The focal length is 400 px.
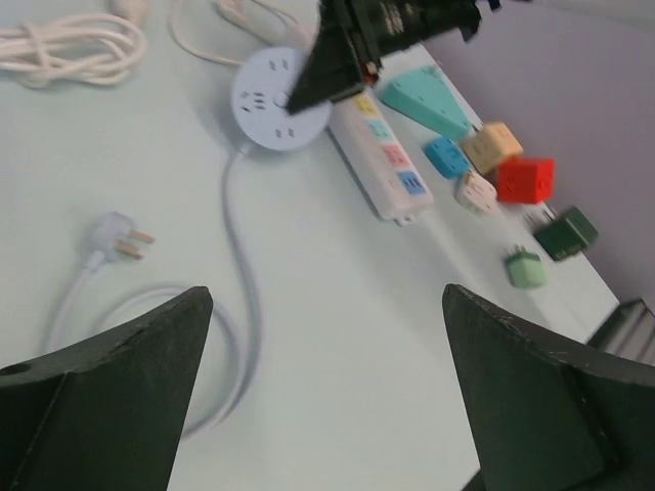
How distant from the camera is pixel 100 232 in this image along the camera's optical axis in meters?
0.301

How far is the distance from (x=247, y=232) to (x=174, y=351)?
283 millimetres

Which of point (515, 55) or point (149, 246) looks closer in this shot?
point (149, 246)

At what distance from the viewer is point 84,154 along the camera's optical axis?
35.6 centimetres

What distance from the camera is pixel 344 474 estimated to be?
0.325 metres

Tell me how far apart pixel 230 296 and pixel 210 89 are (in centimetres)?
25.6

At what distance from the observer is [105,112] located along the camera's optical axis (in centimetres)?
38.6

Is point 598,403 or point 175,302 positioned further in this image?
point 175,302

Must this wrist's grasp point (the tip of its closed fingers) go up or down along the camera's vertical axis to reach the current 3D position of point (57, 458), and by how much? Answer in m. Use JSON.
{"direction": "down", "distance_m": 0.018}

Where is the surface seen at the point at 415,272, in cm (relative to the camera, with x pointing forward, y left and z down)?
(46.6, -9.8, 2.8)

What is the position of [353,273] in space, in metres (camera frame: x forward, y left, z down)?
(0.426, -0.024, 0.027)

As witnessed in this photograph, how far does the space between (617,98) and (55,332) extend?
76.3cm

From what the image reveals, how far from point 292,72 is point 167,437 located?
1.210 ft

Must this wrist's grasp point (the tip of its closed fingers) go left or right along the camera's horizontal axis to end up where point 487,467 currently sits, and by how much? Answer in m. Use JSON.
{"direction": "right", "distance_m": 0.045}

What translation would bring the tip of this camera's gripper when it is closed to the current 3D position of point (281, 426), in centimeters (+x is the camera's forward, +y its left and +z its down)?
(17.2, 3.8, 12.5)

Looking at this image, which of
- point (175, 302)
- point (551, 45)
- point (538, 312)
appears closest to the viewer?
point (175, 302)

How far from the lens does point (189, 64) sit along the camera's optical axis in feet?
1.525

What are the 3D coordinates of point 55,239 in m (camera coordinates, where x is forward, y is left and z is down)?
(0.312, 0.217, -0.007)

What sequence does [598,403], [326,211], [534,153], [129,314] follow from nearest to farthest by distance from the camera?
[598,403], [129,314], [326,211], [534,153]

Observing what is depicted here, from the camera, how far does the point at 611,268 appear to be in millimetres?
683

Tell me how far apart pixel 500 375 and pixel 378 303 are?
32.3 centimetres

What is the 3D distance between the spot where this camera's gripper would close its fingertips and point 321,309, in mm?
243

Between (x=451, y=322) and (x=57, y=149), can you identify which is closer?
(x=451, y=322)

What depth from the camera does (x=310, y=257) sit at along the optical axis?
411 mm

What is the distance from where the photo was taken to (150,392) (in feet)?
0.328

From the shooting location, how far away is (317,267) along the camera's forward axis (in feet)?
1.343

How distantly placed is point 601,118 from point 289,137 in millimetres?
523
